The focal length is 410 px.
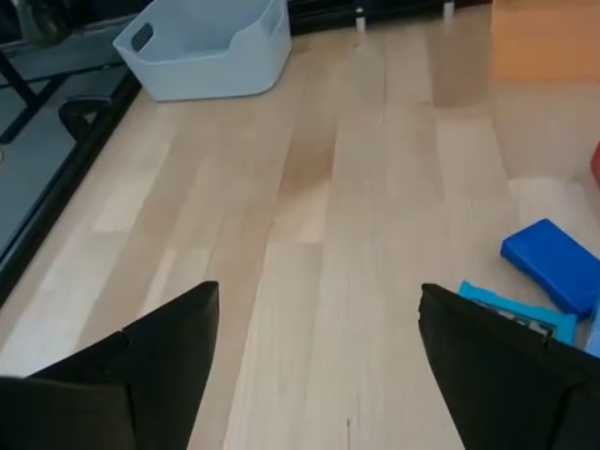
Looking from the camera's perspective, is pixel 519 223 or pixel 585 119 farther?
pixel 585 119

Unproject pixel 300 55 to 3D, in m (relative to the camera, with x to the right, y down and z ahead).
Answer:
(0.000, -0.218, 0.524)

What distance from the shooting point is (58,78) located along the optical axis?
2.875 meters

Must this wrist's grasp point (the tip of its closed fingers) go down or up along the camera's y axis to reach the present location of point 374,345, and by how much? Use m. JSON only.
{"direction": "down", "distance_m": 0.057}

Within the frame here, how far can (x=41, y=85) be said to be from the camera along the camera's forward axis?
9.314 feet

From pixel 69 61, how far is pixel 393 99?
3402 mm

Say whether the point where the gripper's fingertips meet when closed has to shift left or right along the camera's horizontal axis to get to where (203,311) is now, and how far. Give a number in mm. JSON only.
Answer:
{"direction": "left", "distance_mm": 26}

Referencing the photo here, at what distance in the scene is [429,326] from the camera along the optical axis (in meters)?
0.100

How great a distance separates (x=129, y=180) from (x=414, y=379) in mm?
344

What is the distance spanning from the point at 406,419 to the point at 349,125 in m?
0.277

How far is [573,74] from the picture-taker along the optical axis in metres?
0.376

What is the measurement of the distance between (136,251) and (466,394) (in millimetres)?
329

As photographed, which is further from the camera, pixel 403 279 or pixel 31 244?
pixel 31 244

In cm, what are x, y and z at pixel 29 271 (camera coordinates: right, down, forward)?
(-25.8, 4.5, 37.1)

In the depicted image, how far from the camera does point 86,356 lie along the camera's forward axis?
6.2 cm

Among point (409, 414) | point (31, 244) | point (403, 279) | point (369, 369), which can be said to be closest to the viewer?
point (409, 414)

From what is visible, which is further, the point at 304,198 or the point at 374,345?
the point at 304,198

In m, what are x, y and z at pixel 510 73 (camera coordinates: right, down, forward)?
(0.201, -0.145, 0.395)

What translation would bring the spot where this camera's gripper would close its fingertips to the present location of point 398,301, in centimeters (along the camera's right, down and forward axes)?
(6.1, 3.2, 16.6)

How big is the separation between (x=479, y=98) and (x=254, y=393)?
33.4 centimetres

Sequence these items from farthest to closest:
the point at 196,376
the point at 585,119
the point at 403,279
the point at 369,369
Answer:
1. the point at 585,119
2. the point at 403,279
3. the point at 369,369
4. the point at 196,376

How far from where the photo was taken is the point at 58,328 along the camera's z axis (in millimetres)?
320

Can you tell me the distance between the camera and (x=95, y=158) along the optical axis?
0.472 metres

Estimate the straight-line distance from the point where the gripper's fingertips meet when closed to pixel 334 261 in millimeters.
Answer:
199

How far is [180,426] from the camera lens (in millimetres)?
78

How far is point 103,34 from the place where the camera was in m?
3.240

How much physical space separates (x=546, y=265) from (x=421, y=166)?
0.436 feet
